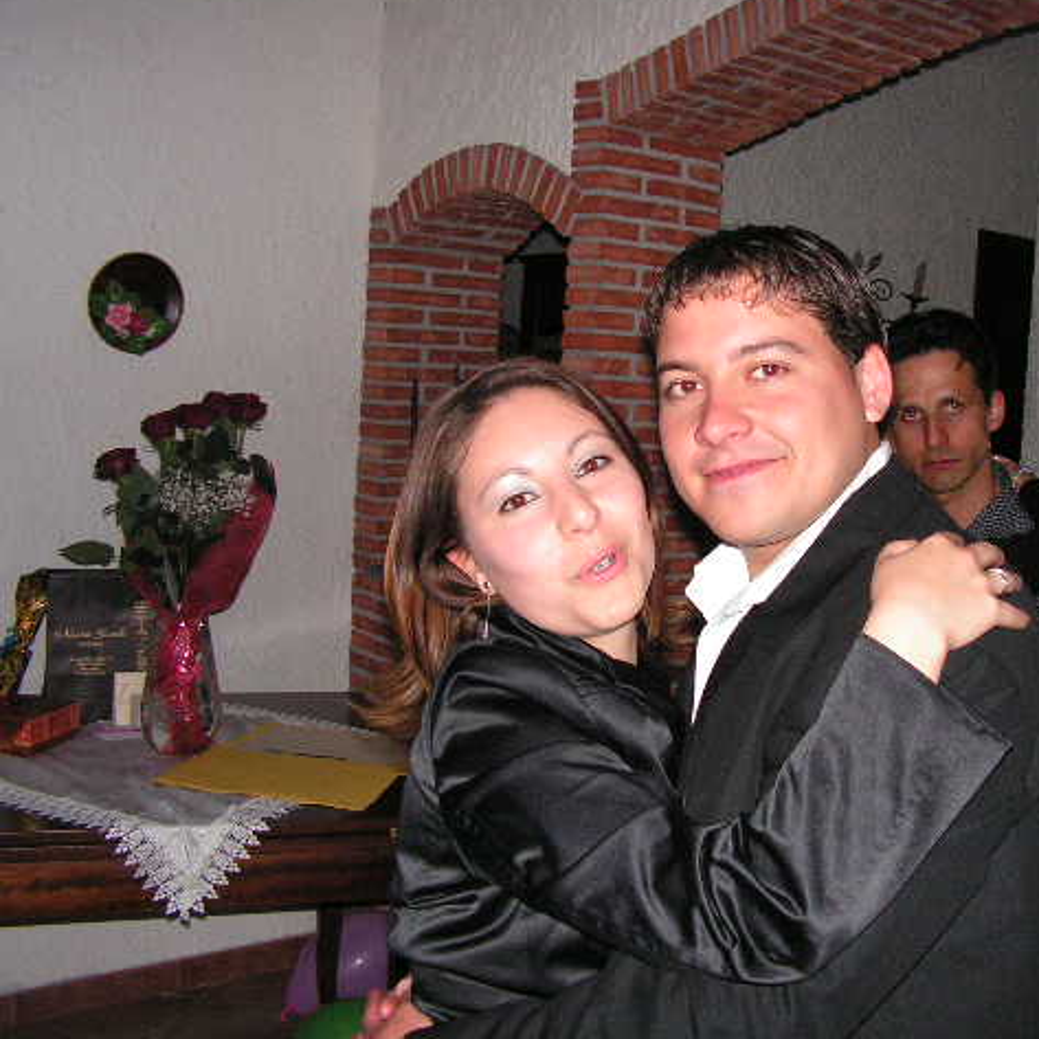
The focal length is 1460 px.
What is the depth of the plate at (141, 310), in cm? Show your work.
Edges: (135, 251), (135, 355)
Real size ≈ 24.7 cm
Apparent size = 355 - 251 = 104 px
Depth = focal length · real size / apparent size = 1460 · 24.7 / 104 = 346.8 cm
